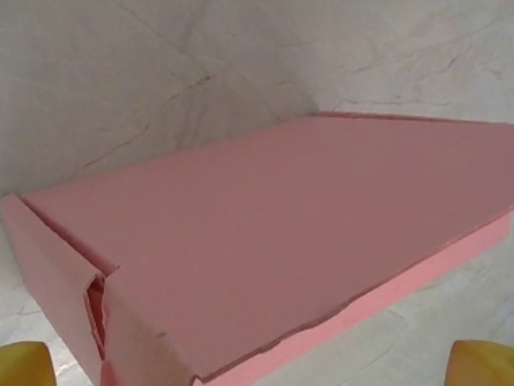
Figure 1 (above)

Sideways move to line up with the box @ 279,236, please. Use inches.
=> That's 0.3 inches to the right.
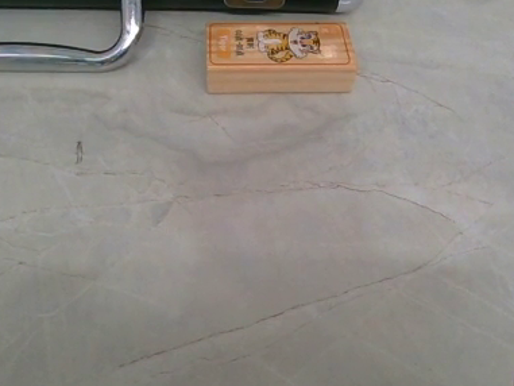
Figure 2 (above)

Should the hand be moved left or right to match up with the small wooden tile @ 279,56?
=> Should be right.
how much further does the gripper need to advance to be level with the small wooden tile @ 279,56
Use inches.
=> I'd say 5.6 inches.
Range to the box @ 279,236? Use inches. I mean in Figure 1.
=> 4.7 inches, roughly.
